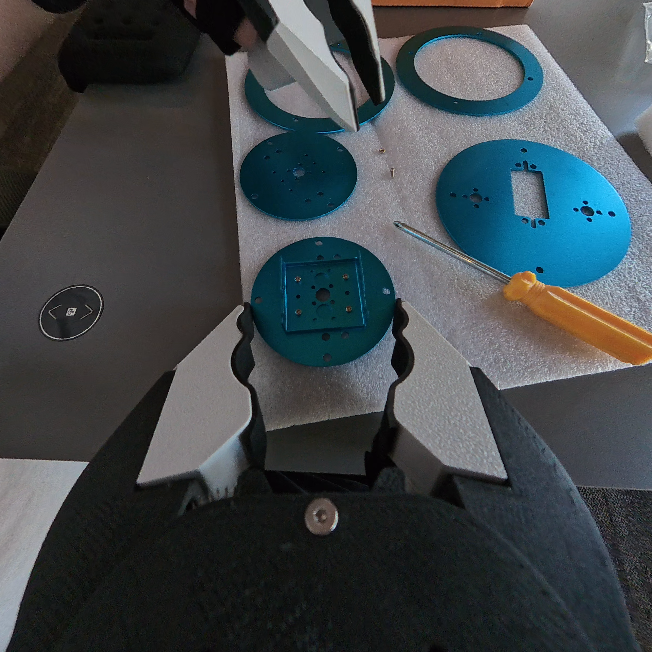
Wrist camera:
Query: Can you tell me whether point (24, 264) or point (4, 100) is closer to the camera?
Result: point (24, 264)
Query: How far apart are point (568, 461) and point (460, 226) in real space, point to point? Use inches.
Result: 5.4
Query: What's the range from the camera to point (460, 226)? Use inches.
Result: 6.8
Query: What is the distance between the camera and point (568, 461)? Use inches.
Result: 5.1
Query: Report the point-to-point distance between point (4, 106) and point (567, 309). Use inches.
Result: 91.6
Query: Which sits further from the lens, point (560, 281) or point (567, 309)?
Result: point (560, 281)
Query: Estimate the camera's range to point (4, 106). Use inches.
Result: 52.5
